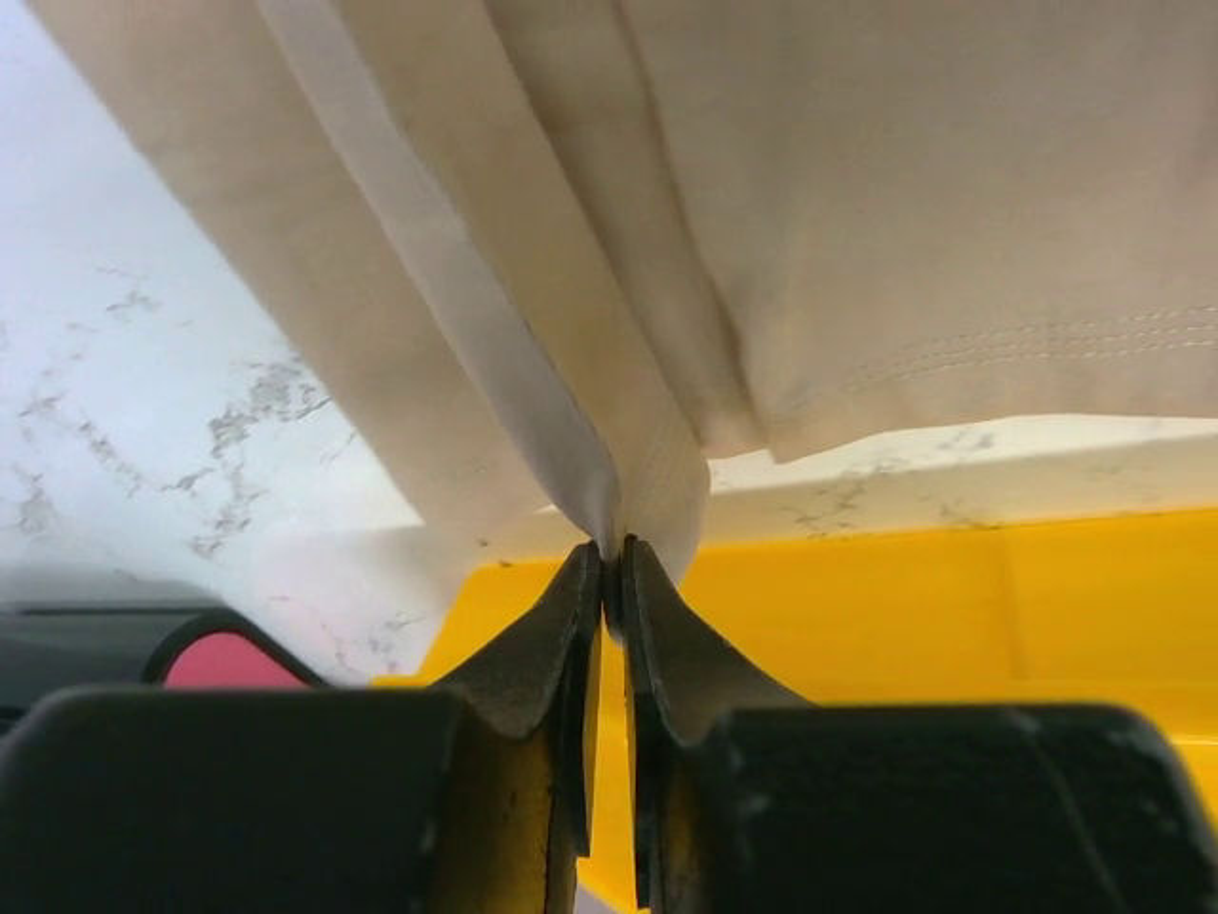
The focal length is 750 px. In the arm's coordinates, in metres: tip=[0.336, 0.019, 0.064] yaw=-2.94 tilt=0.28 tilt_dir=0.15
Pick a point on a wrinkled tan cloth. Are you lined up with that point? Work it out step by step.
Wrinkled tan cloth: pixel (590, 246)
Spot straight below the gripper: (628, 502)
Error right in the picture ≈ -0.017 m
Error up in the picture ≈ 0.039 m
Picture right, in the arm's axes = (cos(yaw), sin(yaw)) = (cos(-2.94), sin(-2.94)) = (-0.980, -0.200)
Picture up, in the arm's axes = (-sin(yaw), cos(yaw)) = (0.200, -0.980)
Move = error right × picture right + error up × picture up = -0.017 × (-0.980, -0.200) + 0.039 × (0.200, -0.980) = (0.024, -0.035) m
Goal = tip + move = (0.336, 0.019) + (0.024, -0.035) = (0.360, -0.016) m
Distance to move = √(0.024² + (-0.035)²) = 0.042 m
Lined up (within 0.02 m)? 0.042 ≥ 0.02, so no
